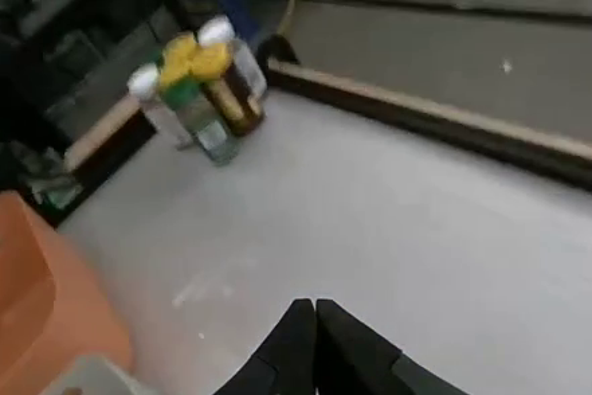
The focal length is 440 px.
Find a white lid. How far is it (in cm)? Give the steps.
Pixel: (216, 32)
Edges: (197, 37), (231, 26)
Apparent size = √((231 - 197)² + (37 - 26)²) = 36 px
Real size ≈ 4.5 cm
Depth = focal length × real size / apparent size = 440 × 4.5 / 36 = 55.0 cm
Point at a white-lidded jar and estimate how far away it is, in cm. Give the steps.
Pixel: (163, 118)
Edges: (138, 69), (176, 146)
Apparent size = √((176 - 138)² + (146 - 69)²) = 86 px
Real size ≈ 11.1 cm
Depth = focal length × real size / apparent size = 440 × 11.1 / 86 = 56.8 cm
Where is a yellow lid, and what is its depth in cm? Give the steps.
Pixel: (212, 59)
Edges: (191, 69), (231, 56)
Apparent size = √((231 - 191)² + (69 - 56)²) = 42 px
Real size ≈ 5.0 cm
Depth = focal length × real size / apparent size = 440 × 5.0 / 42 = 52.4 cm
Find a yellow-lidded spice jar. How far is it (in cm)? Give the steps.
Pixel: (234, 100)
Edges: (204, 48), (249, 130)
Apparent size = √((249 - 204)² + (130 - 48)²) = 94 px
Real size ≈ 11.1 cm
Depth = focal length × real size / apparent size = 440 × 11.1 / 94 = 52.0 cm
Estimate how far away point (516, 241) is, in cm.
34.1
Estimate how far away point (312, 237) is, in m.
0.43
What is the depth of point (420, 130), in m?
0.44
